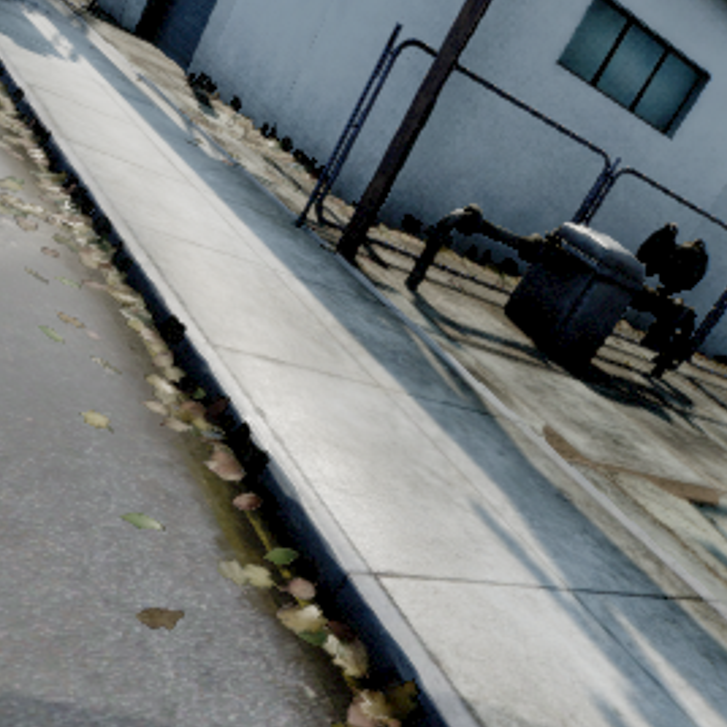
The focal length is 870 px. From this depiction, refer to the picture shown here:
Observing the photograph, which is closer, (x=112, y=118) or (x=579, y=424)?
(x=579, y=424)

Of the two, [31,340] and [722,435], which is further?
[722,435]

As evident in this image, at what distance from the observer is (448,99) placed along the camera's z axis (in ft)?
37.6

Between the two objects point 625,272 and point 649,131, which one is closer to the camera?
point 625,272

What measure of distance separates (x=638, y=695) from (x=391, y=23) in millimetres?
10360

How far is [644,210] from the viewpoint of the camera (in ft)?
47.3

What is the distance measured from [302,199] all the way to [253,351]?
603cm

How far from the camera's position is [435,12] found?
11472 mm

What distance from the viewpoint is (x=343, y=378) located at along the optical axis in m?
5.58

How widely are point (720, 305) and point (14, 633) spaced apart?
12.9 meters

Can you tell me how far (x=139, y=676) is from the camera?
2677 millimetres

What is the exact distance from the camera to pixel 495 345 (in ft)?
28.9

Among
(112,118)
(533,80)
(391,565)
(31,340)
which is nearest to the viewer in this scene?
(391,565)

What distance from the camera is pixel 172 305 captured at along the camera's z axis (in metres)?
5.20

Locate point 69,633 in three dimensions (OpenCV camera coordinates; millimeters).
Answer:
(-943, 861, 2684)

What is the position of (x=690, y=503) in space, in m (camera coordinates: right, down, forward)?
(2.59, 1.13, 7.14)

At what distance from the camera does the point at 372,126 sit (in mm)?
11976

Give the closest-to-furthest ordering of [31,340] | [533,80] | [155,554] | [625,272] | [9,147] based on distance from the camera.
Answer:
[155,554]
[31,340]
[9,147]
[625,272]
[533,80]

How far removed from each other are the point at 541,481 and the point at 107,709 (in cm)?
377

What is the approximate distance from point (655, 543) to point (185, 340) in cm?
330

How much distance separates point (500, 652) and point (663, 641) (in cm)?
134

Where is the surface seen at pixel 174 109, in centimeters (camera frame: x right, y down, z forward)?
(-272, -360, 1230)

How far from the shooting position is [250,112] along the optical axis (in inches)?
575
